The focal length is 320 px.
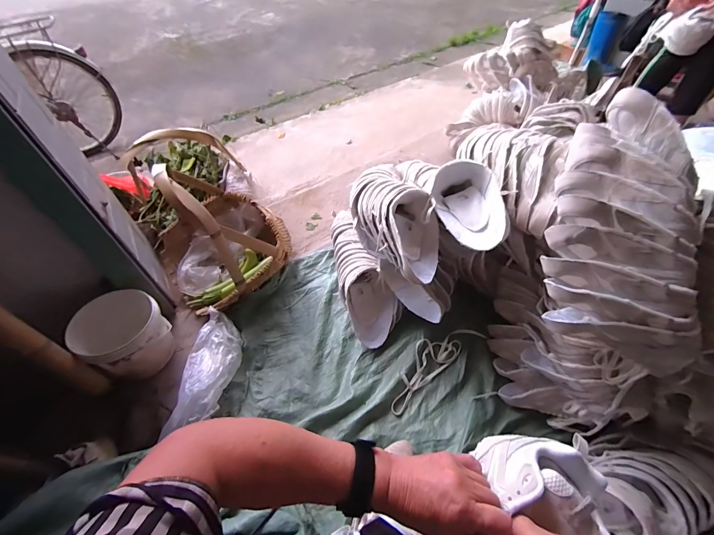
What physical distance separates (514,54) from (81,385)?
193.3cm

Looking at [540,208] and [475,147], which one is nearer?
[540,208]

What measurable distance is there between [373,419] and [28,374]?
78.4 cm

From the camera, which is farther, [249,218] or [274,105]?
[274,105]

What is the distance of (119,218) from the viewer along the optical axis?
0.932 metres

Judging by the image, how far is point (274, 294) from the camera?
108.4cm

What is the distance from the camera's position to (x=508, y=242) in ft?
2.922

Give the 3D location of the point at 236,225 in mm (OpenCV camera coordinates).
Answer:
(-433, -149, 1156)

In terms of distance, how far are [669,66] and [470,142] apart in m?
1.228

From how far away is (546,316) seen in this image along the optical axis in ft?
2.038

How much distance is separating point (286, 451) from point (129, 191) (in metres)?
1.273

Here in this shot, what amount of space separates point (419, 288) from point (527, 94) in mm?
1071

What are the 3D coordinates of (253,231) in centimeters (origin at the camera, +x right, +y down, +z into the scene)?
(-38.1, -13.2, 118.5)

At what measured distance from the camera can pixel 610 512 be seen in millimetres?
629

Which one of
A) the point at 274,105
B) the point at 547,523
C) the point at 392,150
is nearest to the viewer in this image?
the point at 547,523

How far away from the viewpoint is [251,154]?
1.885 meters

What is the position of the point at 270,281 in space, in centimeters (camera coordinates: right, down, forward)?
(-27.1, 4.4, 101.5)

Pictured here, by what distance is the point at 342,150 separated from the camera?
1805 mm

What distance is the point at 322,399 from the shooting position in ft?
2.790

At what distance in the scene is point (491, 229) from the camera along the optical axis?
0.707 metres

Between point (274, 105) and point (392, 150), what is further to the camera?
point (274, 105)

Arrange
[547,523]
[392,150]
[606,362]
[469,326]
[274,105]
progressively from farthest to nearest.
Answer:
1. [274,105]
2. [392,150]
3. [469,326]
4. [606,362]
5. [547,523]

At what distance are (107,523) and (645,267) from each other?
2.357 ft
